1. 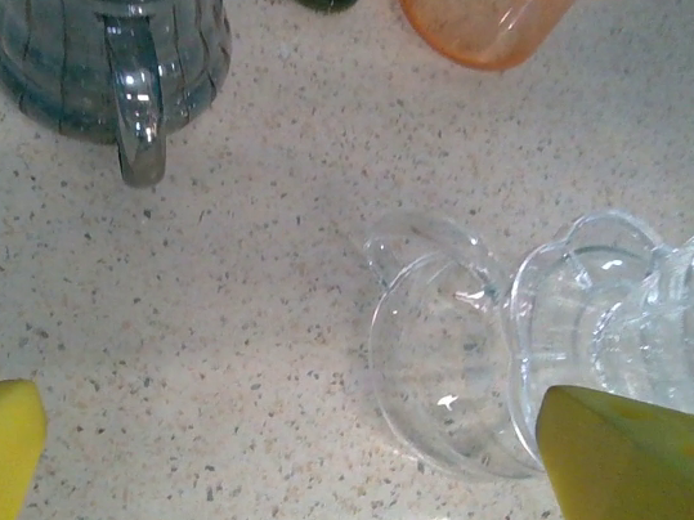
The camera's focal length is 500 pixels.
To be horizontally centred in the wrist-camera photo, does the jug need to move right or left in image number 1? Right
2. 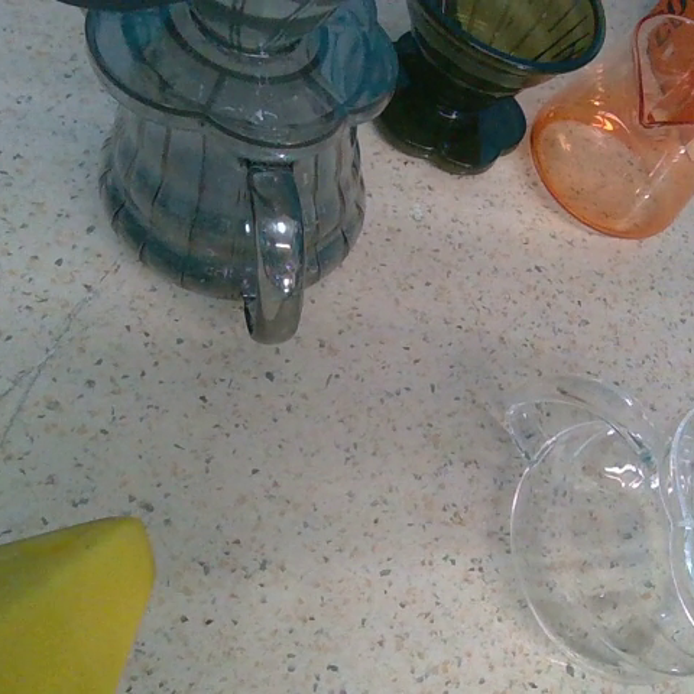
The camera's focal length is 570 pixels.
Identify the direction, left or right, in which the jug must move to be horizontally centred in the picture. Left
